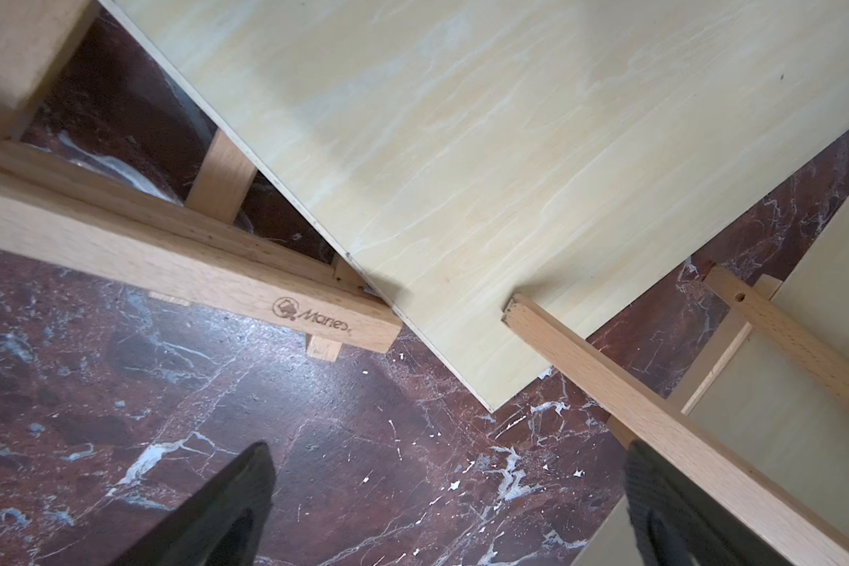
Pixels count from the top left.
Operator: Quick one: gripper-relative move to the wooden bar at (808, 542), all three components (millimetres)? Answer in JSON. Use signs: + is right and down and forward.
Robot: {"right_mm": 153, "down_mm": 81, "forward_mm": 21}
Operator: What's the vertical misalignment between the gripper heading and the board at (519, 114), seen in the wrist cam (millimetres)? Answer in JSON. Count down as positive.
Robot: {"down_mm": -68}
Operator: How far is the board at (519, 114) beyond where the jaws currently end, along the gripper axis (millimetres)? Answer in JSON.
Robot: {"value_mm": 121}
Operator: Is the board at (519, 114) on the gripper's right or left side? Answer in JSON.
Robot: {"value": "right"}
